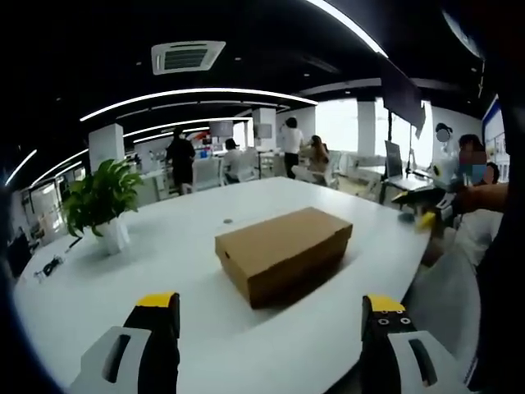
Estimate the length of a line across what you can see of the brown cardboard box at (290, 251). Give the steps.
Real size ≈ 16.9 cm
Endpoints: (271, 219), (307, 280)
Size in the image = √((307 − 271)² + (280 − 219)²) = 71 px
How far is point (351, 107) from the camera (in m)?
3.76
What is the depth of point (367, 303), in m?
0.09
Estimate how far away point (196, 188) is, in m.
2.15
